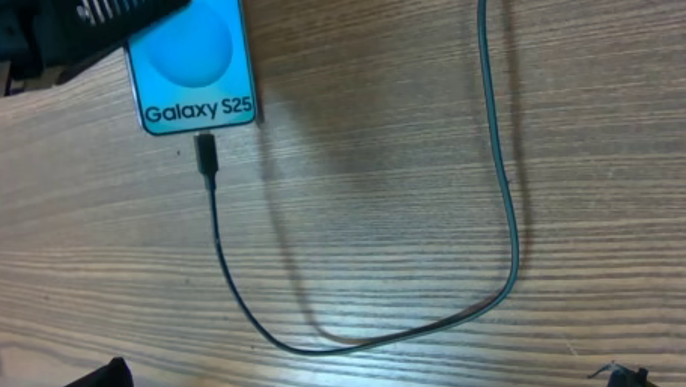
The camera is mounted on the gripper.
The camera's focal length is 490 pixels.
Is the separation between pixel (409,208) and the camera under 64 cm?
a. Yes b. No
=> a.
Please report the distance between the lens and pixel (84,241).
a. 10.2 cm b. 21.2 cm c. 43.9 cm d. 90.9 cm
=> c.
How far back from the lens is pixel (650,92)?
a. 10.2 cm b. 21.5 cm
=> b.
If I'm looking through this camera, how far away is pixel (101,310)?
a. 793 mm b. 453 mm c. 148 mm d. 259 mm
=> b.
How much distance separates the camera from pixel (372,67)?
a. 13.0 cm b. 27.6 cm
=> b.
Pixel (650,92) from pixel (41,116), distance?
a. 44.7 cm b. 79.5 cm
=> a.
